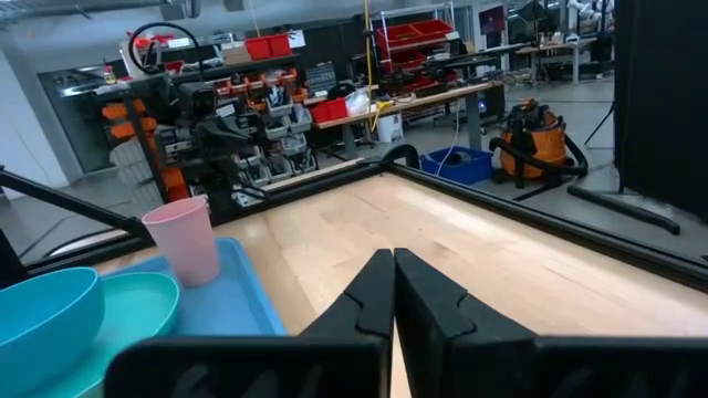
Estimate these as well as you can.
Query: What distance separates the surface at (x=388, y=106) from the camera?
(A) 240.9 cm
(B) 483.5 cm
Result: (A) 240.9 cm
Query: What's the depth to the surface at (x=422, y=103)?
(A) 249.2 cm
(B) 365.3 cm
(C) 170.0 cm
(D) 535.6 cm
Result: (A) 249.2 cm
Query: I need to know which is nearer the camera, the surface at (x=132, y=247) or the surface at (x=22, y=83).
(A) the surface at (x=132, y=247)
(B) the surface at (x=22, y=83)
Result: (A) the surface at (x=132, y=247)
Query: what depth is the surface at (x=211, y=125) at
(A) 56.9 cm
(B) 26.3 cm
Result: (A) 56.9 cm
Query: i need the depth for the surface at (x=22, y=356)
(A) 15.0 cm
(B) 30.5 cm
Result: (B) 30.5 cm
